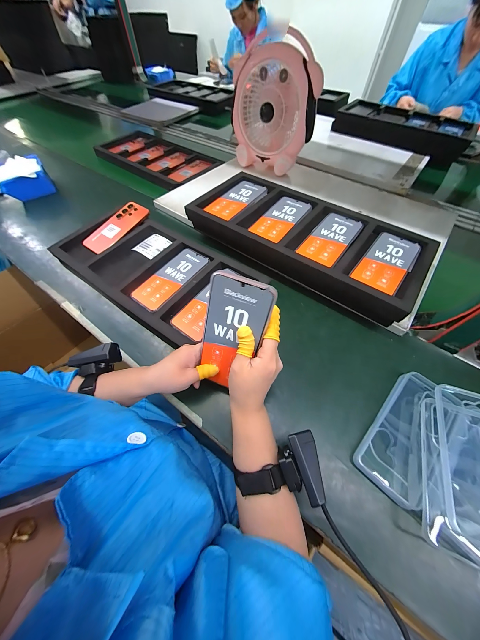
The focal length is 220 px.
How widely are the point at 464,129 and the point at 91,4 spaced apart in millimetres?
2439

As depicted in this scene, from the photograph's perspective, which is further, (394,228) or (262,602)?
(394,228)

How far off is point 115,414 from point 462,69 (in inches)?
71.85

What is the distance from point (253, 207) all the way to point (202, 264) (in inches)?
7.01

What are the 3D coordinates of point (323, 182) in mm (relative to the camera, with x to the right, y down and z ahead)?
(273, -452, 718)

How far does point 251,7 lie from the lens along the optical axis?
123.6 centimetres

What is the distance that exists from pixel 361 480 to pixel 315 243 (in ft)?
1.307

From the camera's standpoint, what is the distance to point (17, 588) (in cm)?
13.1

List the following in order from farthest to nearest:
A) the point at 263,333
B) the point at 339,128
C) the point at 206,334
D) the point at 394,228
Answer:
the point at 339,128
the point at 394,228
the point at 206,334
the point at 263,333

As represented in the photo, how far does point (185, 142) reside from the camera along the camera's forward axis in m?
0.942

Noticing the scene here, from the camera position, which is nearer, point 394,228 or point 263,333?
point 263,333

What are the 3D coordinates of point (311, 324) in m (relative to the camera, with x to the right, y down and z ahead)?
(0.135, 0.009, 0.408)

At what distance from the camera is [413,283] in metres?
0.364

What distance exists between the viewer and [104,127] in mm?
1087

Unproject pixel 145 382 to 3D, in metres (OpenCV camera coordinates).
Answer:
(-0.131, 0.087, 0.297)

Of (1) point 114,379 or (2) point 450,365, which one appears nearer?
(1) point 114,379

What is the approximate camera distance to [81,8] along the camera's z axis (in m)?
1.525

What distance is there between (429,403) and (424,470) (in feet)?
0.307

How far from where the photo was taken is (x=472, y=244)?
1.965 ft

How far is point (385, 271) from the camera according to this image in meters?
0.392

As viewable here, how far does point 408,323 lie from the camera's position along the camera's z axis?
0.393 meters

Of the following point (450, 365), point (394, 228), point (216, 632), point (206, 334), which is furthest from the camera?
point (394, 228)

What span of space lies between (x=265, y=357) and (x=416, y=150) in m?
1.059
